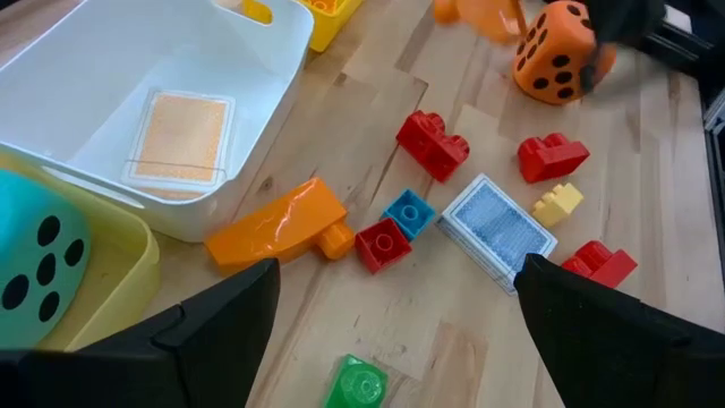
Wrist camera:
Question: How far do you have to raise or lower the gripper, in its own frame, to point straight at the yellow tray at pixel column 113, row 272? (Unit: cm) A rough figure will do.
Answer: 7 cm down

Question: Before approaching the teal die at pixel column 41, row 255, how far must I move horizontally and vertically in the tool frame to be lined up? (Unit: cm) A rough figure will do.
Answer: 18 cm left and 3 cm down

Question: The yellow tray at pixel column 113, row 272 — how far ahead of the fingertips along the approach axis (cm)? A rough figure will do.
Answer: 12 cm

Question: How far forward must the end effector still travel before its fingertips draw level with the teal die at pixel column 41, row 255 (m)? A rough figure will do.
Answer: 0.07 m

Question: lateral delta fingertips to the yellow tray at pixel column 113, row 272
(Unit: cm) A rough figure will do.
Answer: 18 cm left

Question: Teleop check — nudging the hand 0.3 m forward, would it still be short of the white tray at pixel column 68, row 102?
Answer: no

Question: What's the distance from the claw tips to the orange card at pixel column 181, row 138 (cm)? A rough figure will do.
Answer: 23 cm

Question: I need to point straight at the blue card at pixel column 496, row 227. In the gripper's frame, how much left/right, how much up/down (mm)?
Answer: 102 mm right and 68 mm down

